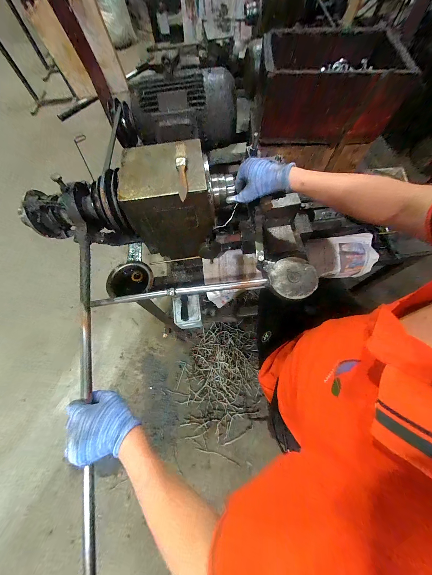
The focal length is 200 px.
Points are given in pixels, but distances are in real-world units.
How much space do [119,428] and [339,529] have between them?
12.67 inches

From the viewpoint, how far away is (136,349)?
1278mm

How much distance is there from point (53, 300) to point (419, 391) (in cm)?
170.5

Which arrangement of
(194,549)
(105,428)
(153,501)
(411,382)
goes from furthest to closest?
(105,428) → (153,501) → (194,549) → (411,382)

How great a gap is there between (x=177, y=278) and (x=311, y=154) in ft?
1.94

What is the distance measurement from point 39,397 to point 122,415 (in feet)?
4.68

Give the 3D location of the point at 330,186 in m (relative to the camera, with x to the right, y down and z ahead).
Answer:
(0.213, -0.188, 0.368)

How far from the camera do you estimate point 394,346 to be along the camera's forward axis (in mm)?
158

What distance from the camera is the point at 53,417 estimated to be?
1.26m

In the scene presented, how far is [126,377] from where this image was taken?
1211mm

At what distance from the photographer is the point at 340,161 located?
2.179 ft

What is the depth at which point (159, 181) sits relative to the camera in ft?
1.27

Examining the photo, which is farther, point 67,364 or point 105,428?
point 67,364

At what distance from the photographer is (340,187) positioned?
365mm

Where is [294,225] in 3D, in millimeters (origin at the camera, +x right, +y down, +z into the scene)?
(205, -161, 513)

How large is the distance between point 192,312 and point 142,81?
0.68 m

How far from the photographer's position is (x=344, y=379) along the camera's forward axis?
7.92 inches

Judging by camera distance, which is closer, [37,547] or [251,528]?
[251,528]

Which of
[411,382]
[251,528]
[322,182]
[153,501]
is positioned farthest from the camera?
[322,182]

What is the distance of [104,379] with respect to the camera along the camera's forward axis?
3.979 ft

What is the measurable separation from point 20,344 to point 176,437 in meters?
1.14

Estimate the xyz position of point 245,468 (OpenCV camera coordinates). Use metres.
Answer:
(0.149, 0.927, 1.007)

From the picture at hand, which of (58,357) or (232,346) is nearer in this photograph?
(232,346)
